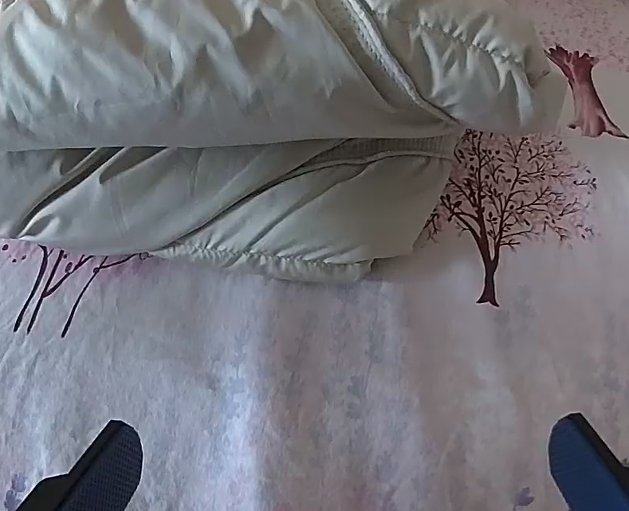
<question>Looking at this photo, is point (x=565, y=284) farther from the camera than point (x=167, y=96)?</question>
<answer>yes</answer>
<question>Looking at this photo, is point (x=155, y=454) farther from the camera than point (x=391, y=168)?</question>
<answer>no</answer>
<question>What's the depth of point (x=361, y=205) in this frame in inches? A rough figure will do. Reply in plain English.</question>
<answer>Its depth is about 7 inches.</answer>
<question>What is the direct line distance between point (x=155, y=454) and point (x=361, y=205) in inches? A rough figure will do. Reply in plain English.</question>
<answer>They're about 5 inches apart.</answer>
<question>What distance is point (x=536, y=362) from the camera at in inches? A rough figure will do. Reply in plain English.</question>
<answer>6 inches, roughly.</answer>
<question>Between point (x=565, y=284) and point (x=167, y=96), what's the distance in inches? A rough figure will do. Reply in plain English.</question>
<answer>Straight line: 6 inches.</answer>
